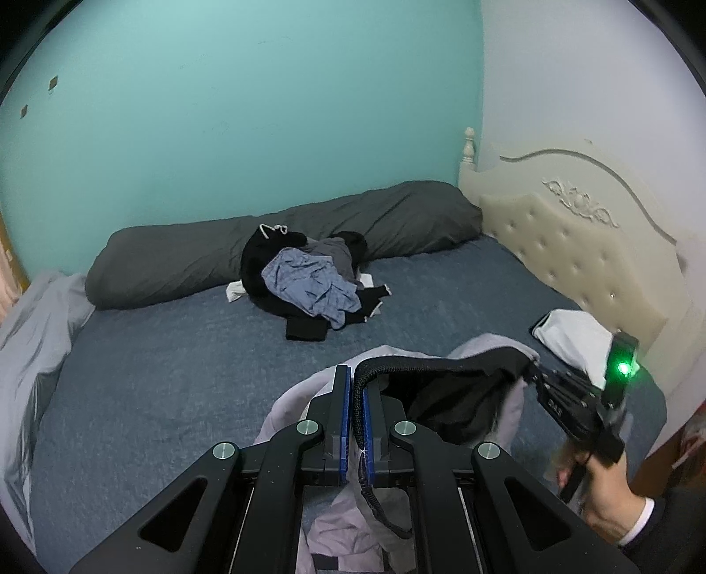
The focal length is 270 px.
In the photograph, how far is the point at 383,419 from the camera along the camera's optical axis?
8.2cm

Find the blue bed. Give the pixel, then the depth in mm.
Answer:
(177, 353), 670 mm

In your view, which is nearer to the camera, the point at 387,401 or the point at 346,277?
the point at 387,401

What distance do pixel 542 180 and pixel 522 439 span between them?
37.66 inches

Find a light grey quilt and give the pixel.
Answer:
(31, 335)

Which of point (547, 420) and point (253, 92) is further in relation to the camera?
point (253, 92)

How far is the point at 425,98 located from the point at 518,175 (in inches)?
22.62

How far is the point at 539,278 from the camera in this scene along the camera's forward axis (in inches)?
38.58

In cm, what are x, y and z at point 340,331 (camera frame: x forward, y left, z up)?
(78.7, 3.9, -8.8)

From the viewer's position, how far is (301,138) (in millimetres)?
993

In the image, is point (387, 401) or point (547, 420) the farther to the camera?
point (547, 420)

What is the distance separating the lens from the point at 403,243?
107.9 cm

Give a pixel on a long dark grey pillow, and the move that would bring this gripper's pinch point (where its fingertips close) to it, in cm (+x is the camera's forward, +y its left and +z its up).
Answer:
[198,254], offset (73.2, 56.5, 20.6)

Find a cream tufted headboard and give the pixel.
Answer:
(587, 247)

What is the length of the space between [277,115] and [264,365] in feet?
3.18

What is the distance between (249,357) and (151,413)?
1.061 feet

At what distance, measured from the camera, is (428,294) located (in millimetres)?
933

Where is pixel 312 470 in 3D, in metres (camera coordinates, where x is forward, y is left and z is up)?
(0.065, 0.012, -0.047)

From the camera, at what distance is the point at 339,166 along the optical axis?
43.92 inches

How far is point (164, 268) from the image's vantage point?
80.6cm

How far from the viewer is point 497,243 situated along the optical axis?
1162mm
